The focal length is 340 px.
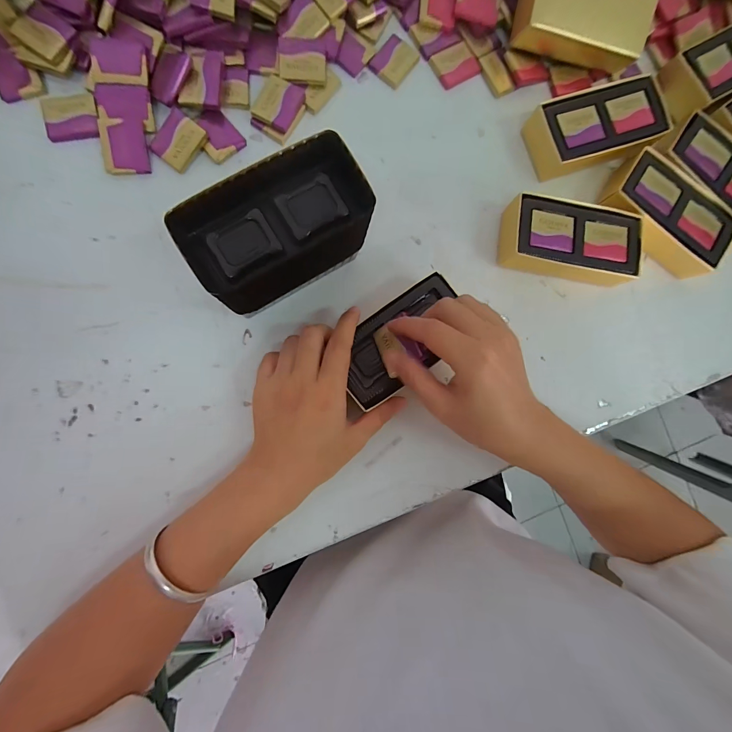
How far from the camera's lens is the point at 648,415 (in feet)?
3.846

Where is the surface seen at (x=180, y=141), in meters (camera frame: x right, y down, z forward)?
(-0.148, -0.180, 0.273)

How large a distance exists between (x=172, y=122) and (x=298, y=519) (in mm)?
335

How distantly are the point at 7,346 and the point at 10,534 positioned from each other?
0.139 metres

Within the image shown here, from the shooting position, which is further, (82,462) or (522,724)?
(82,462)

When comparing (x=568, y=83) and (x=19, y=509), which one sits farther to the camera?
(x=568, y=83)

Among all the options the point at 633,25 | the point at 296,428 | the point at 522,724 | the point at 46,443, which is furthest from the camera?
the point at 633,25

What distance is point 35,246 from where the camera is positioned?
0.872 feet

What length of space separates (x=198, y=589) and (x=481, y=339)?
23.6 cm

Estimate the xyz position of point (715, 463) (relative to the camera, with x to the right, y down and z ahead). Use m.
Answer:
(1.052, 0.294, 1.025)

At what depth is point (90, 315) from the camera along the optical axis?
26.6 cm

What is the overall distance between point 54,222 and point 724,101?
59.2 cm

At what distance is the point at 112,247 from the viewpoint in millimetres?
272

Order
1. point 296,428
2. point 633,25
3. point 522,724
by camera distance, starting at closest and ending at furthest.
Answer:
point 522,724, point 296,428, point 633,25

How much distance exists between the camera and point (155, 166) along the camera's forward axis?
277 mm

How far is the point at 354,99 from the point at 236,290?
22.1 centimetres

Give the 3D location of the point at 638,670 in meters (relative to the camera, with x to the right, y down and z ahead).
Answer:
(0.135, 0.151, 0.168)

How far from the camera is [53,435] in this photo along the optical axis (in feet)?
0.841

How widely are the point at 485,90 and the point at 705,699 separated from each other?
443 mm

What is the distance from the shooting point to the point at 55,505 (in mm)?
253

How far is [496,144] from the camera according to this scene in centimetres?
32.1

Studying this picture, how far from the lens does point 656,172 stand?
30.0 cm

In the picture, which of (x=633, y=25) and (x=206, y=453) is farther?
(x=633, y=25)
